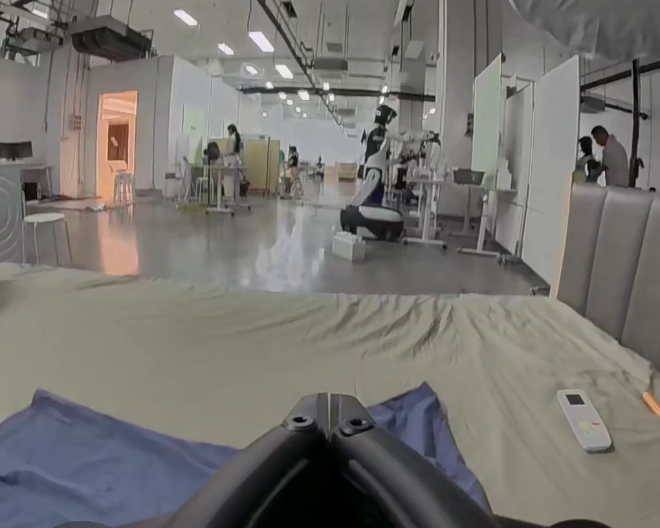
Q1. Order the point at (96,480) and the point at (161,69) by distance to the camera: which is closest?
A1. point at (96,480)

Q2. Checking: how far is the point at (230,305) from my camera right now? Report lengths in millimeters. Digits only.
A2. 866

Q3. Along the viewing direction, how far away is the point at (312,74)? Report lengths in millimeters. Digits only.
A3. 6802

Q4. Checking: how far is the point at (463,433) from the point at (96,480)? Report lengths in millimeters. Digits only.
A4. 467

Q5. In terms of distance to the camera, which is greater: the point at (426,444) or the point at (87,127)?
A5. point at (87,127)

